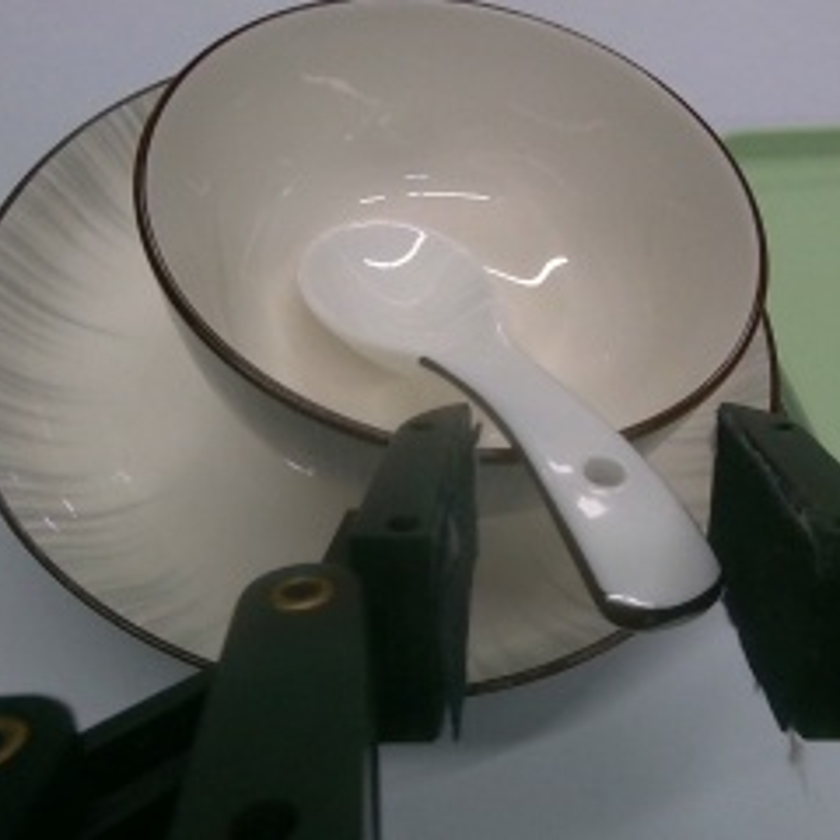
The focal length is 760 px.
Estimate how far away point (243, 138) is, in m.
0.154
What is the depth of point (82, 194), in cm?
17.5
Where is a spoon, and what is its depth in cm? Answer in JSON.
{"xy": [393, 288], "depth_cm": 17.1}
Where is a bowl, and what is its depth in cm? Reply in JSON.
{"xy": [446, 117], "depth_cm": 17.8}
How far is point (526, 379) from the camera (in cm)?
10.5
